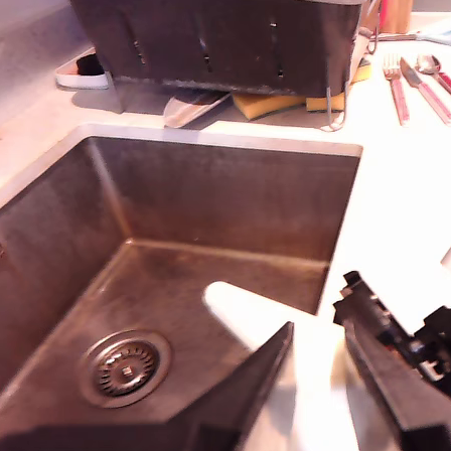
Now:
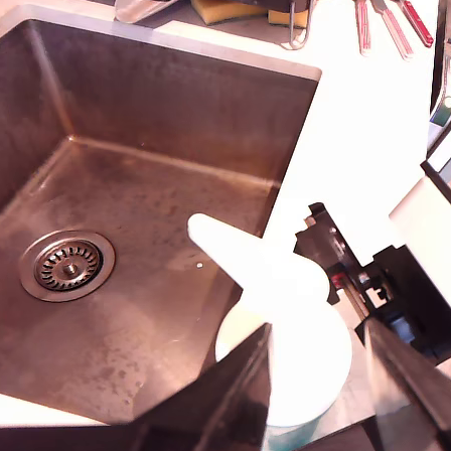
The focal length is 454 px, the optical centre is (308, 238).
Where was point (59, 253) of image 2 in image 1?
[118, 355]
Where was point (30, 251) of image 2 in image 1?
[89, 356]
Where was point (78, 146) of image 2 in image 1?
[135, 248]
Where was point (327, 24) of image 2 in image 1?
[364, 104]
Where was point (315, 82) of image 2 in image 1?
[357, 158]
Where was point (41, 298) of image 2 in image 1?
[98, 405]
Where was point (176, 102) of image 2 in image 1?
[225, 195]
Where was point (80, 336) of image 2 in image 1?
hidden
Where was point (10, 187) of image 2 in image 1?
[72, 293]
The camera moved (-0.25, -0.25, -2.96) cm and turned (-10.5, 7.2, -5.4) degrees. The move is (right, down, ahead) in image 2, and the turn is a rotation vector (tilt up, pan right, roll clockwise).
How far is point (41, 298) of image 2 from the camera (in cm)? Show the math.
Same point in image 1: (98, 405)
Lens distortion: small
Corrected for the turn = (98, 405) rotated by (10.5, -7.2, 5.4) degrees = (24, 301)
Disparity in x = 24 - 41 = -17 px
Pixels from centre = 24 - 308 = -284 px
Depth = (focal length × move right - pixels from centre × move ahead) / disparity = (454 × (-0.25) - (-284) × (-2.96)) / (-17) = (-113.5 - 840.64) / (-17) = -954.14 / (-17) = 56.1 cm
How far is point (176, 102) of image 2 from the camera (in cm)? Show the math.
Same point in image 1: (225, 195)
Lens distortion: small
Corrected for the turn = (225, 195) rotated by (10.5, -7.2, 5.4) degrees = (169, 95)
Disparity in x = 169 - 176 = -7 px, too small to triangulate
Depth by eye ≈ 64.2 cm
